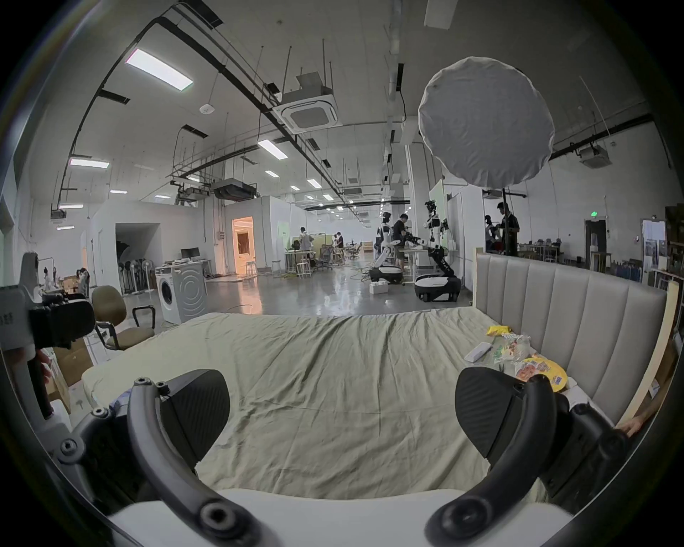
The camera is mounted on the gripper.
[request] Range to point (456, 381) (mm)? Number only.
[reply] 524
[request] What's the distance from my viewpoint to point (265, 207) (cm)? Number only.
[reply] 696.3
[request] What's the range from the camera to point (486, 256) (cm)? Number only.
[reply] 95.4
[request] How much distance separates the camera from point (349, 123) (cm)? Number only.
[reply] 556.5
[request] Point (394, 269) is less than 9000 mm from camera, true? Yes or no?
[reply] yes
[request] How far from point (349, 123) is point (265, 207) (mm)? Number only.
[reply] 4237
